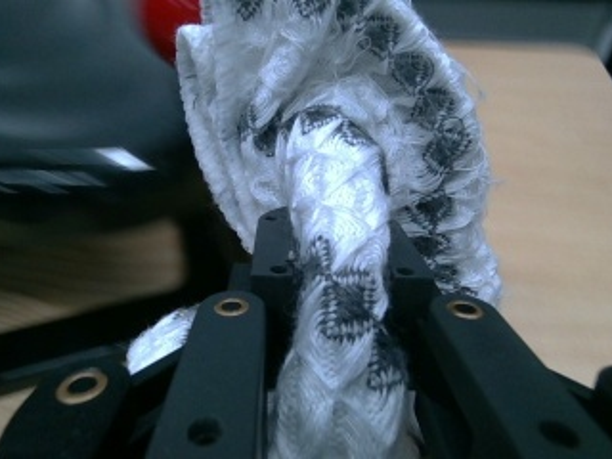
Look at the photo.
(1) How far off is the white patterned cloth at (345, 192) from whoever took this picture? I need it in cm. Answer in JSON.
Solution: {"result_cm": 8.5}
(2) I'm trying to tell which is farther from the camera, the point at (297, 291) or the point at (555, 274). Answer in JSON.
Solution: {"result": "point at (555, 274)"}
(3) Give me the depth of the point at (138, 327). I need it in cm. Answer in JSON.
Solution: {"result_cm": 19.9}
